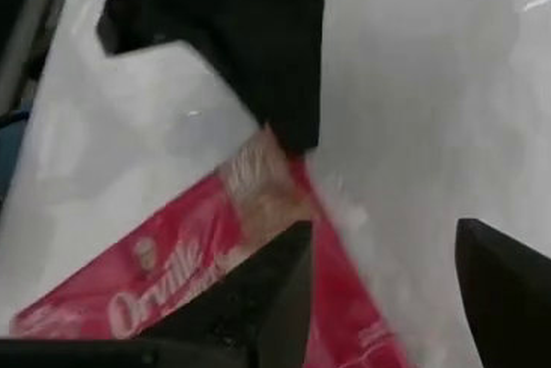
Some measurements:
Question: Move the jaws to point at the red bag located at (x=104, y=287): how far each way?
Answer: left: 110 mm; down: 70 mm

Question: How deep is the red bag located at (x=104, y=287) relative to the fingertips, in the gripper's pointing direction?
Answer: 77 mm

